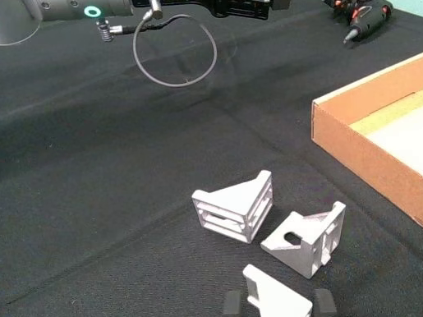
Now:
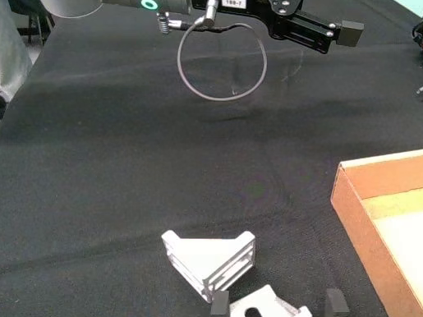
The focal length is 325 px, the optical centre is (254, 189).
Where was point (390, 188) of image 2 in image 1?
[355, 115]
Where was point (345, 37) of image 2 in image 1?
[279, 1]
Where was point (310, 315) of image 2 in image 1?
[343, 206]
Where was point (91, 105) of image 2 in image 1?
[55, 128]
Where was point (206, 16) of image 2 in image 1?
[153, 9]
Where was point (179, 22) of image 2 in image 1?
[120, 27]
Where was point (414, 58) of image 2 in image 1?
[329, 18]
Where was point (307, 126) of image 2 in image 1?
[265, 91]
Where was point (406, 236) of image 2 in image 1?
[382, 146]
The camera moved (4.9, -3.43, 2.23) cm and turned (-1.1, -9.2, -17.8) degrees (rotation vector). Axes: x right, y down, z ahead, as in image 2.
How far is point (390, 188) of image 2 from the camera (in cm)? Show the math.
Match in image 1: (355, 115)
Lens distortion: small
With the camera's turn undone = (355, 115) rotated by (1.1, 9.2, 17.8) degrees = (436, 148)
Parallax in x = 436 - 390 = 46 px
Pixels from centre = 436 - 254 = 182 px
Depth = (focal length * move right - pixels from centre * move ahead) / parallax = (325 * 4.9 - 182 * 2.23) / 46 = (1592.5 - 405.86) / 46 = 1186.64 / 46 = 25.8 cm
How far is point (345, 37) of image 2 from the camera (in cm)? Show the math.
Match in image 1: (279, 1)
Lens distortion: small
With the camera's turn undone = (279, 1) rotated by (1.1, 9.2, 17.8) degrees = (393, 11)
Parallax in x = 393 - 345 = 48 px
Pixels from centre = 393 - 254 = 139 px
Depth = (focal length * move right - pixels from centre * move ahead) / parallax = (325 * 4.9 - 139 * 2.23) / 48 = (1592.5 - 309.97) / 48 = 1282.53 / 48 = 26.7 cm
